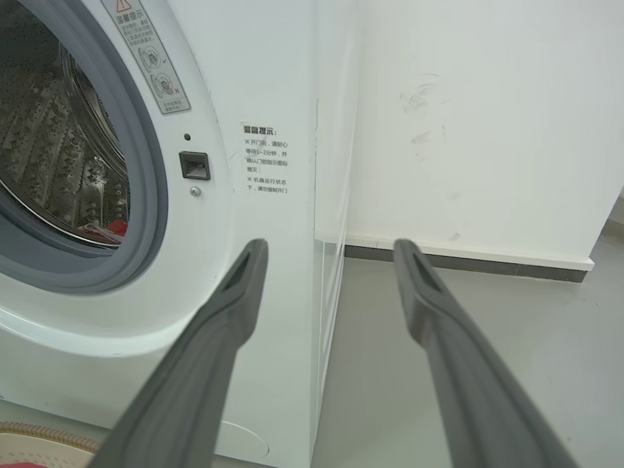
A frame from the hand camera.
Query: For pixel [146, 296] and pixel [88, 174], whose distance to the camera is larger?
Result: pixel [88, 174]
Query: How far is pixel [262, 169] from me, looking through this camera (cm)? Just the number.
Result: 22.8
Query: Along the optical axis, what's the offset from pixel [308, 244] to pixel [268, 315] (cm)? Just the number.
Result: 4.8
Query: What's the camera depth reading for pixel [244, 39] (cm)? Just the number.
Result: 18.8
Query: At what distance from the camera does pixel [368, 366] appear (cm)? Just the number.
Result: 65.3
